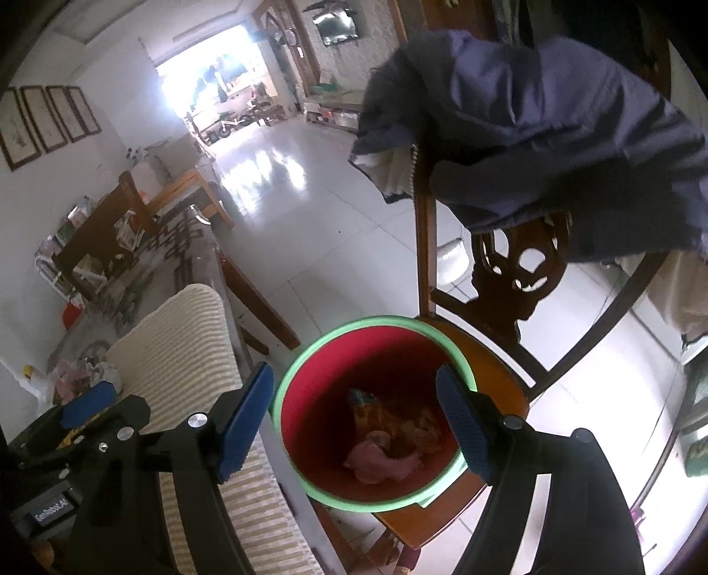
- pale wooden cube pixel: no pale wooden cube visible
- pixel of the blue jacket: <553, 133>
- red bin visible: yes
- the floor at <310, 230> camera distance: 1.653 m
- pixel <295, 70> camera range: 3.036 m
